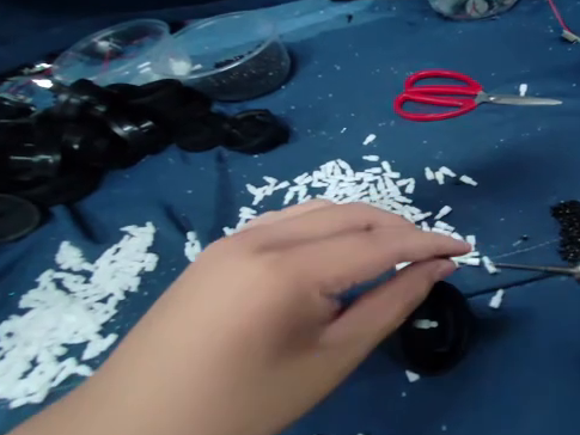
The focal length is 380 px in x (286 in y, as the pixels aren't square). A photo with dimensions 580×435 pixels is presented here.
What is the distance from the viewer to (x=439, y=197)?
0.263 meters

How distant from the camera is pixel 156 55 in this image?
21.46 inches

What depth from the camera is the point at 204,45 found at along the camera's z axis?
522 millimetres

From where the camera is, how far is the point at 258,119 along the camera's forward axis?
376 millimetres

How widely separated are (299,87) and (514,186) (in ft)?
0.895

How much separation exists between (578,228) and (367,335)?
0.537ft

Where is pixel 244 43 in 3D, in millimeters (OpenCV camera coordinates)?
(-59, -295, 494)

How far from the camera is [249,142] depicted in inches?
14.39

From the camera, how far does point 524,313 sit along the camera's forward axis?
19.9cm

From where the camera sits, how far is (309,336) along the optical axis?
13.9cm

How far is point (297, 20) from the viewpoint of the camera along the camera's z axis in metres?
0.474

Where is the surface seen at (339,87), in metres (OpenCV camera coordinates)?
(0.046, -0.177, 0.376)

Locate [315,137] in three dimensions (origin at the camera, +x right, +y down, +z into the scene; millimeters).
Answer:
(22, -98, 353)

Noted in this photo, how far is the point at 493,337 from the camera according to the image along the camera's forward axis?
0.667 feet
